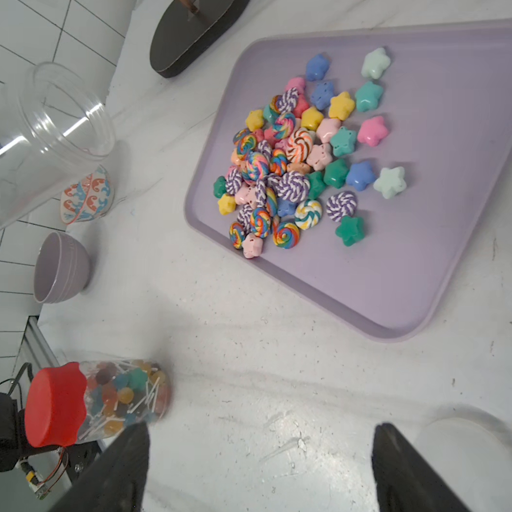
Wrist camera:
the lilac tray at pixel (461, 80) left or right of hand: right
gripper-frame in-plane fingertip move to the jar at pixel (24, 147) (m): 0.124 left and 0.059 up
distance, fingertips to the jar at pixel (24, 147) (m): 0.177
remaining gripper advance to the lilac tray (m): 0.209
